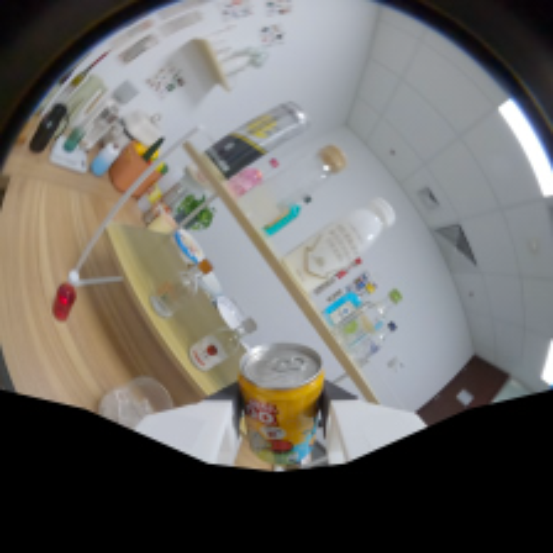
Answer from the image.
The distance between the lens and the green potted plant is 139.5 centimetres.
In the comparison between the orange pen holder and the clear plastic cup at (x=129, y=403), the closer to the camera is the clear plastic cup.
